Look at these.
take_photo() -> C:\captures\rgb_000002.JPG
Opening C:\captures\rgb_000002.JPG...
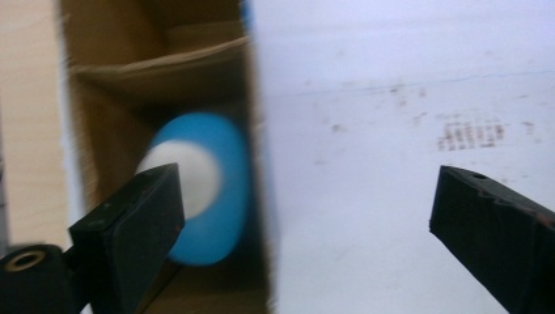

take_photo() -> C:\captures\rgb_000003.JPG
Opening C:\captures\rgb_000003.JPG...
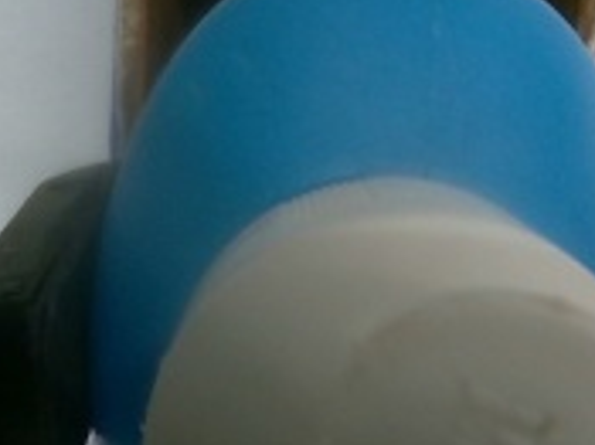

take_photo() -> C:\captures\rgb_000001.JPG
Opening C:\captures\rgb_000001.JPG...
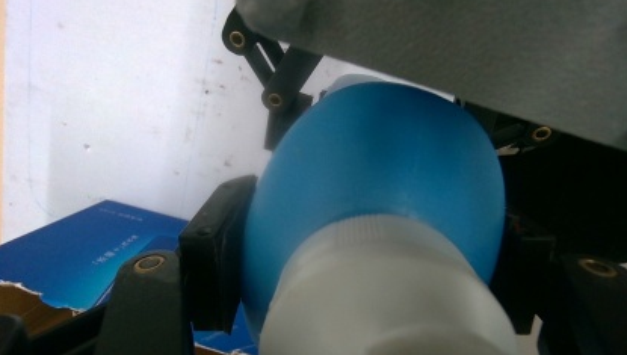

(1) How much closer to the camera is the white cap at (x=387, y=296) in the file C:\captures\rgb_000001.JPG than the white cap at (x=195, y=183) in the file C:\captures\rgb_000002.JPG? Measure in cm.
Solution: 8.4 centimeters.
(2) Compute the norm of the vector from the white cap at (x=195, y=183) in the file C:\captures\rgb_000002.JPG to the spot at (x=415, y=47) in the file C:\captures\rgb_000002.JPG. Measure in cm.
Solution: 29.4 centimeters.
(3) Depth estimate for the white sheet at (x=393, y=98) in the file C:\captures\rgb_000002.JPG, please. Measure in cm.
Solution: 31.2 centimeters.
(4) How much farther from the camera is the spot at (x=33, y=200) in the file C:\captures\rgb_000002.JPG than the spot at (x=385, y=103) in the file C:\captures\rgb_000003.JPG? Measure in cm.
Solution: 25.9 centimeters.
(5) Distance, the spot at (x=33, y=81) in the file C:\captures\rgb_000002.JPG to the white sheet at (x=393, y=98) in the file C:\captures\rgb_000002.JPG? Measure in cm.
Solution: 41.4 centimeters.
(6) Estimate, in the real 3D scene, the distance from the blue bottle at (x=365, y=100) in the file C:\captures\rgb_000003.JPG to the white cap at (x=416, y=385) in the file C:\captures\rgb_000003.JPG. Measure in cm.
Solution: 3.0 centimeters.
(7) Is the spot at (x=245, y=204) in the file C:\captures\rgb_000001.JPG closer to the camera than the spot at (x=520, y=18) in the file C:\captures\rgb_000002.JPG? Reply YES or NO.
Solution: YES.
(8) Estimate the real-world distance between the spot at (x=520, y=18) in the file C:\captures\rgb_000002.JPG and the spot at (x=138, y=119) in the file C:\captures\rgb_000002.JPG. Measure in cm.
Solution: 40.5 centimeters.
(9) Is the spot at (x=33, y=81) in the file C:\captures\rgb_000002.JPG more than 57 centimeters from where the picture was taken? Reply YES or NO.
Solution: NO.
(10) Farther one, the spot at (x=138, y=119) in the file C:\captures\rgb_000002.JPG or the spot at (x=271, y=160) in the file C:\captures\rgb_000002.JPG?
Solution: The spot at (x=271, y=160) in the file C:\captures\rgb_000002.JPG.
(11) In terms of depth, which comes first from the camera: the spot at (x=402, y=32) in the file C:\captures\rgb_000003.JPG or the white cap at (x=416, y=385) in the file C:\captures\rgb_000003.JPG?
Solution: The white cap at (x=416, y=385) in the file C:\captures\rgb_000003.JPG.
